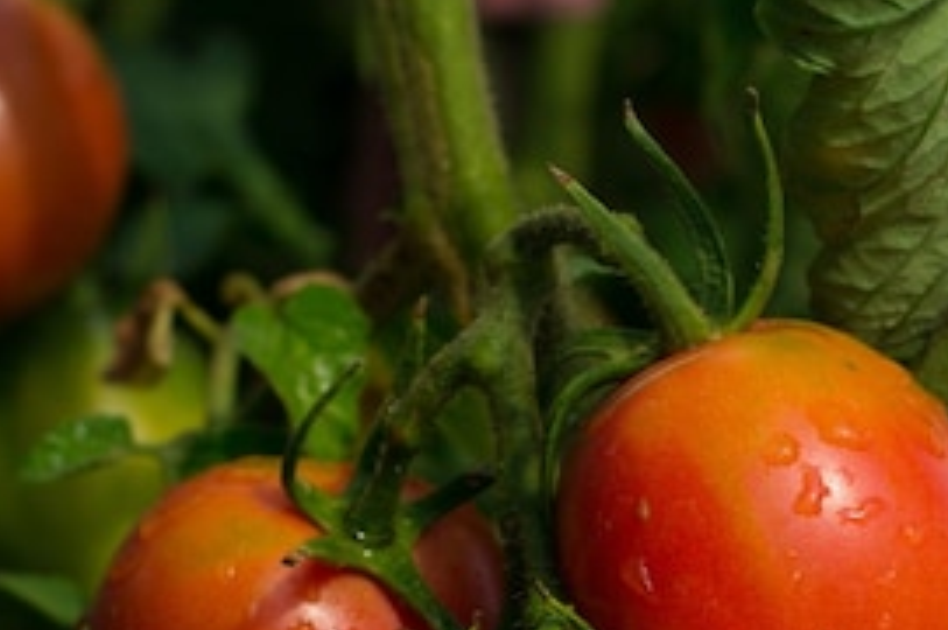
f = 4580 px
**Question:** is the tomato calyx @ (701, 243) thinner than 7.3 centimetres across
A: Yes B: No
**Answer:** A

